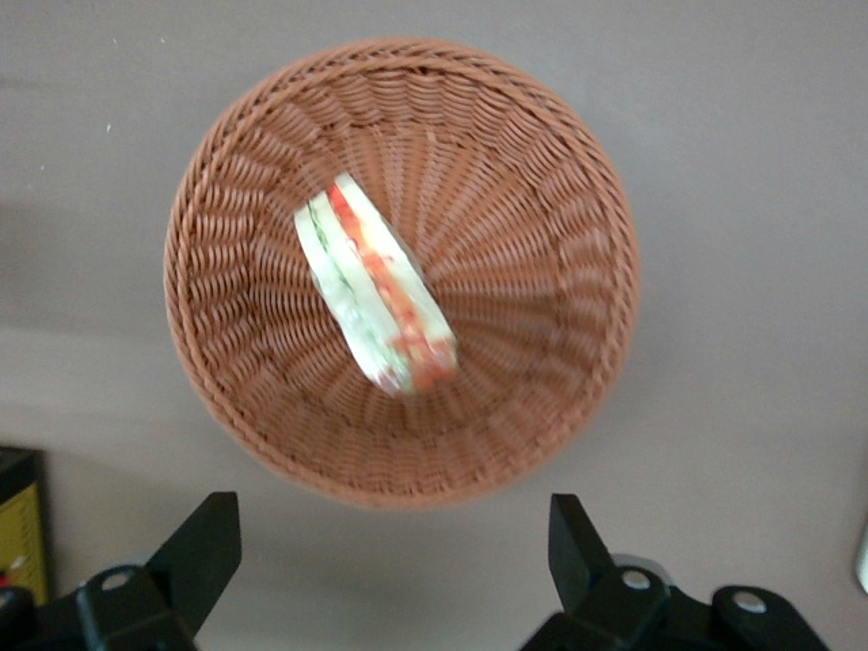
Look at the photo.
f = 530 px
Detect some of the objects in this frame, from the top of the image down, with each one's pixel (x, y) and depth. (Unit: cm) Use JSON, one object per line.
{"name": "brown wicker basket", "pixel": [516, 219], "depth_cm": 35.5}
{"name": "white object", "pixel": [393, 328], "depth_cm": 25.9}

